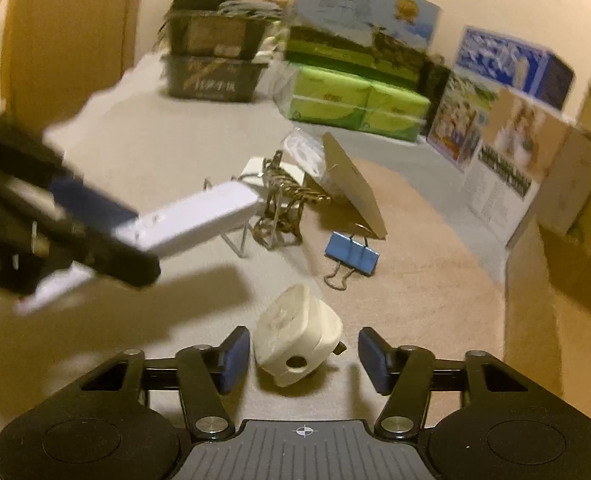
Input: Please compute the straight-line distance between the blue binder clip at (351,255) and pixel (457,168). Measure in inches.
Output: 16.0
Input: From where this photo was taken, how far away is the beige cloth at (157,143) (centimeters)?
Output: 35.2
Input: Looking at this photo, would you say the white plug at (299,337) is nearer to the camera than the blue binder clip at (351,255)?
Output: yep
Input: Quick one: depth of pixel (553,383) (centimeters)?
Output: 11.1
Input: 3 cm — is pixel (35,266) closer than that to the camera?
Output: nope
